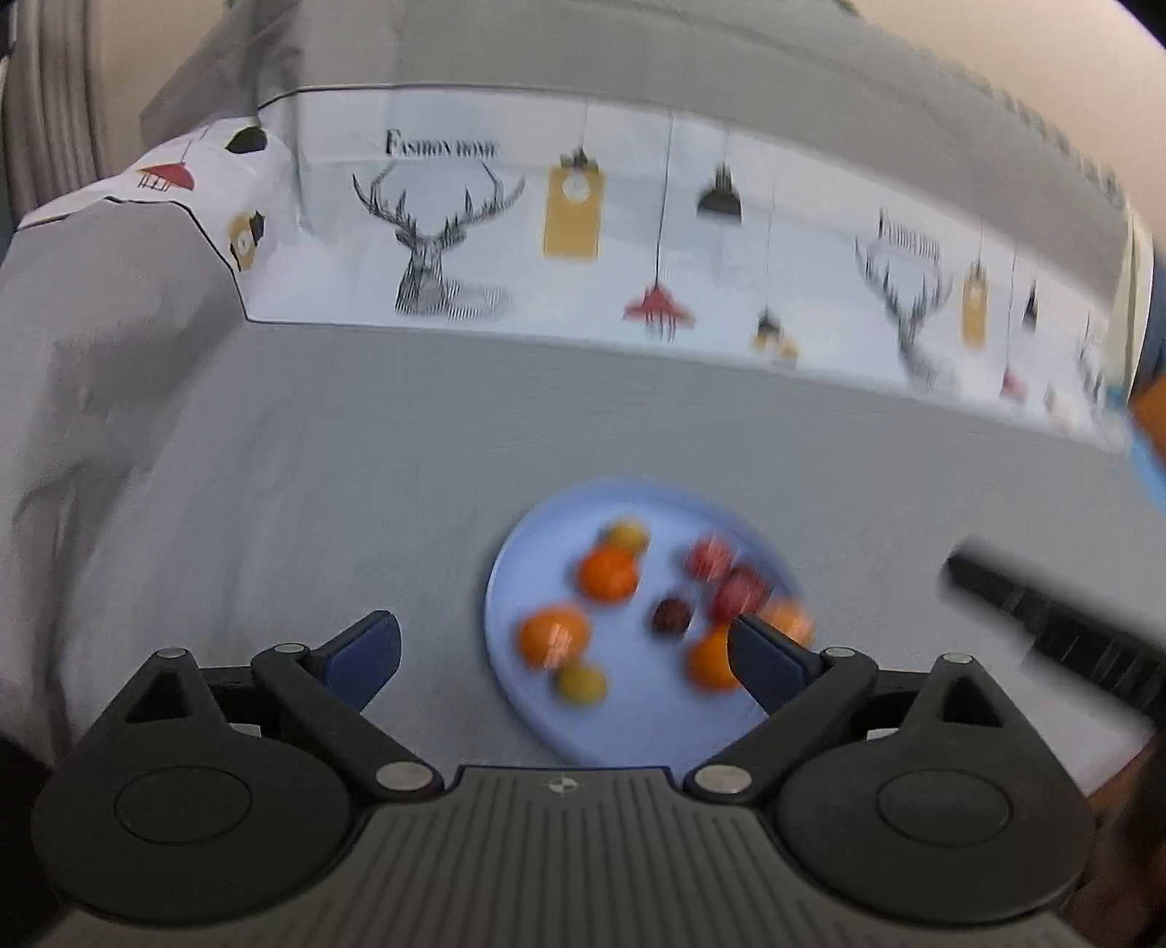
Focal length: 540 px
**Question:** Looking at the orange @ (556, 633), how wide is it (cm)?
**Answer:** 4.3

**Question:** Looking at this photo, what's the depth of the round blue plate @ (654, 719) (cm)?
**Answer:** 28.7

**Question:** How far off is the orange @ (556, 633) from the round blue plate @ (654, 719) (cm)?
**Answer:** 7.7

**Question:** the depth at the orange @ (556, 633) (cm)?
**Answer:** 28.7

